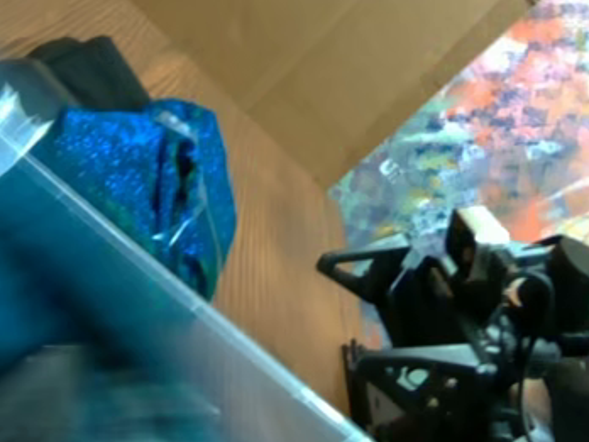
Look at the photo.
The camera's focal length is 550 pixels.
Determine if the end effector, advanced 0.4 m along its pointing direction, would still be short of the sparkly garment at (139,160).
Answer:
No.
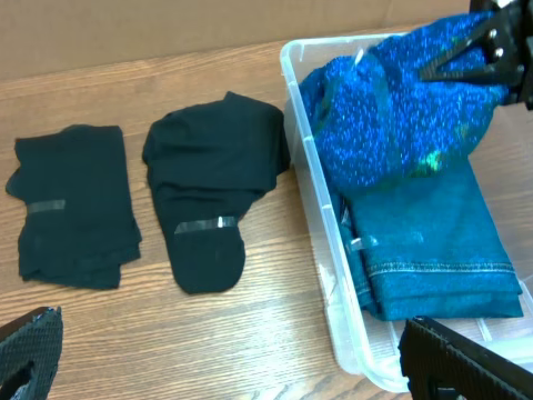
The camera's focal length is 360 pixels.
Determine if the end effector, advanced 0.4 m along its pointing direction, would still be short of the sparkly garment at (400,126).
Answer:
No.
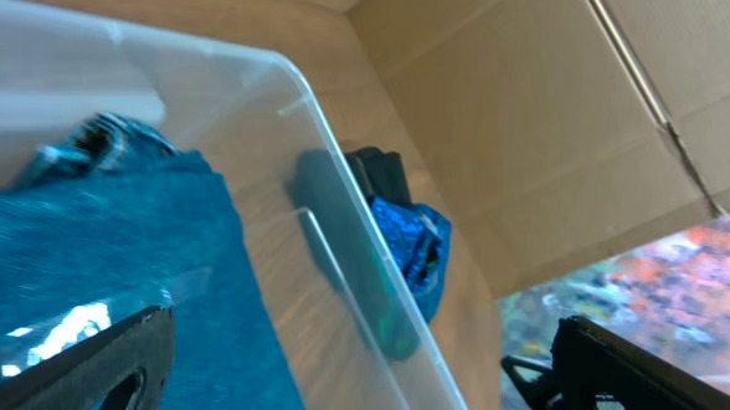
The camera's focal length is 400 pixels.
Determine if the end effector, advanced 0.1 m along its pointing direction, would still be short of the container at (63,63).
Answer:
No.
